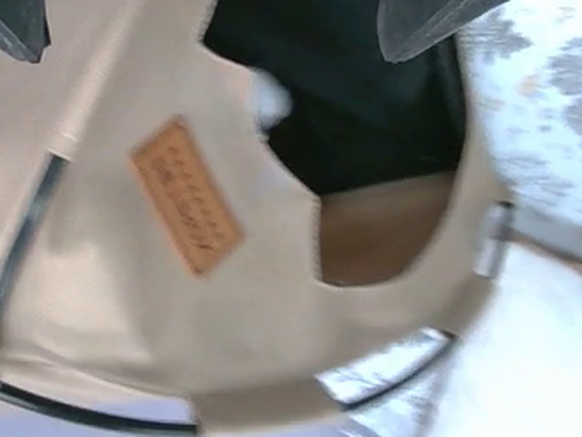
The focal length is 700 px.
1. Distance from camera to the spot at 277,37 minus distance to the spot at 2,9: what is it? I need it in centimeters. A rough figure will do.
39
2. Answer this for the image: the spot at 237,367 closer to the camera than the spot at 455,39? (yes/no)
Yes.
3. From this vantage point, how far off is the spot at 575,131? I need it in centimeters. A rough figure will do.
54
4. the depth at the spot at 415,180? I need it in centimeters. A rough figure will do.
55
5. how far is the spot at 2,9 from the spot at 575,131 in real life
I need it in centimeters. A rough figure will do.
50
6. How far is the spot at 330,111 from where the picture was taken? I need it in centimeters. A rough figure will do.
53
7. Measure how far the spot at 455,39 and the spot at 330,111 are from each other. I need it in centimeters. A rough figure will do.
10
